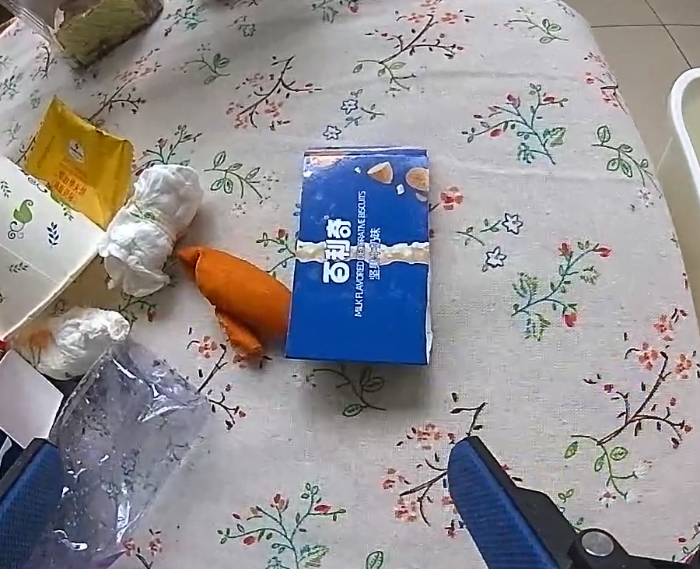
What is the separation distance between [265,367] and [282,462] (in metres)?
0.043

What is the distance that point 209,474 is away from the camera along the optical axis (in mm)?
201

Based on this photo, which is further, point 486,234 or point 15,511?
point 486,234

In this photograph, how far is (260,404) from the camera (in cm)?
20.6

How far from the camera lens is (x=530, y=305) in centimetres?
19.2

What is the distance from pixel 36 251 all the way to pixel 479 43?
0.255m

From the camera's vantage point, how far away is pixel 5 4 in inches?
9.27

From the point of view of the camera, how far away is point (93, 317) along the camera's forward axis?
8.36 inches

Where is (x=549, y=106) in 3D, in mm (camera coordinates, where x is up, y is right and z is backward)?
(88, 102, -214)

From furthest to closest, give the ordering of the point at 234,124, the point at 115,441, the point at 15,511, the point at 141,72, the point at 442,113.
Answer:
the point at 141,72 → the point at 234,124 → the point at 442,113 → the point at 115,441 → the point at 15,511

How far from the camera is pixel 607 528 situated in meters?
0.157

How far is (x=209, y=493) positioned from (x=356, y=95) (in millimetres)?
210

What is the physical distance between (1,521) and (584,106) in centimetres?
27.1

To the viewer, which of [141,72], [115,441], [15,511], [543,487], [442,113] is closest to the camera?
[15,511]

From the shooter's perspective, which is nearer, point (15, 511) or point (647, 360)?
point (15, 511)

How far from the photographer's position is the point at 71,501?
175 mm

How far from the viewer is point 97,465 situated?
0.618ft

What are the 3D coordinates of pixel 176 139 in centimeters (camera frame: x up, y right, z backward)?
(8.7, -9.9, -26.3)

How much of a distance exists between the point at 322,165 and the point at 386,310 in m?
0.069

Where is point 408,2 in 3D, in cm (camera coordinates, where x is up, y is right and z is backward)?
(17.0, 4.3, -25.6)

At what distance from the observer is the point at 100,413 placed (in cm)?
19.6

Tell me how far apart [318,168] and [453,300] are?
8.0cm

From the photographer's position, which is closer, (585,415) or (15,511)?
(15,511)
